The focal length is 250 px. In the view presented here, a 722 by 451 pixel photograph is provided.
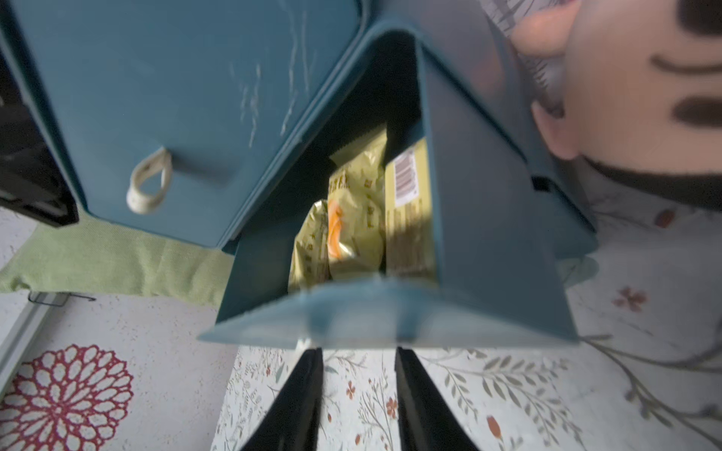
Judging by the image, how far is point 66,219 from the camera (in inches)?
7.44

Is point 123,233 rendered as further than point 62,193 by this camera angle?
Yes

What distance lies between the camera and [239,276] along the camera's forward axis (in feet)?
0.618

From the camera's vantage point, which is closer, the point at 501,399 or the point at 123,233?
the point at 501,399

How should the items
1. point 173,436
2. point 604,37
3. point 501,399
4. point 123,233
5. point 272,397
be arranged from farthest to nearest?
point 173,436, point 123,233, point 272,397, point 501,399, point 604,37

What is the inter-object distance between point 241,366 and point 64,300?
0.359 m

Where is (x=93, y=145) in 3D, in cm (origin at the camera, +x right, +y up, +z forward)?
(-10.6, 2.9, 9.8)

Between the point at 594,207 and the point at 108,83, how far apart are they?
0.218 metres

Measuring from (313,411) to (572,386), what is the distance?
0.126 m

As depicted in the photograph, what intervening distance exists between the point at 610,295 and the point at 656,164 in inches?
2.88

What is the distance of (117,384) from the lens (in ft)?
1.752

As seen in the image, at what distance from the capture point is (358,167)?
137 millimetres

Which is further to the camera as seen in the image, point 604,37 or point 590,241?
point 590,241

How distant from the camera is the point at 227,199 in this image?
127 millimetres

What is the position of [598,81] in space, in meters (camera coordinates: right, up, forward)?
(0.079, 0.045, 0.084)

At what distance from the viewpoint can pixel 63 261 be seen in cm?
40.6

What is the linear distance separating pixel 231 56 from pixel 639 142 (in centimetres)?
12.4

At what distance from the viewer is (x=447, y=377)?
17.9 cm

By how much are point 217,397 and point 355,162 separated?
0.743 metres

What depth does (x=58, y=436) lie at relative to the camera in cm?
47.4

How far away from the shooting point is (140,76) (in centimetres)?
7.1

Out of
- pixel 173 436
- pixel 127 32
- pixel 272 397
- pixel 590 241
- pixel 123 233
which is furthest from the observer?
pixel 173 436

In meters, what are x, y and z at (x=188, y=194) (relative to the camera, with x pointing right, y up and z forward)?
(-0.086, 0.015, 0.125)
